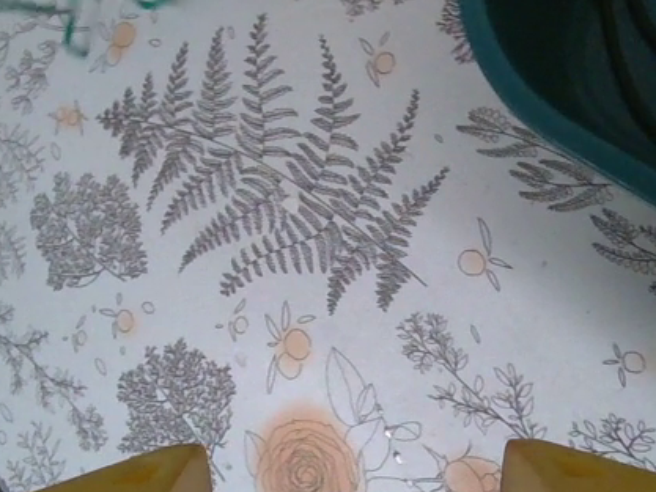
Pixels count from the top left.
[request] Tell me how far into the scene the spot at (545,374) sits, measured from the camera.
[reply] 17.2 cm
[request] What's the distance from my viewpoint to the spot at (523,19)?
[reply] 14.0 cm
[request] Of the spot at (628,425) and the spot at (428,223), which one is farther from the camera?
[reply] the spot at (428,223)
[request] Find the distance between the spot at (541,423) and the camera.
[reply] 17.2 cm
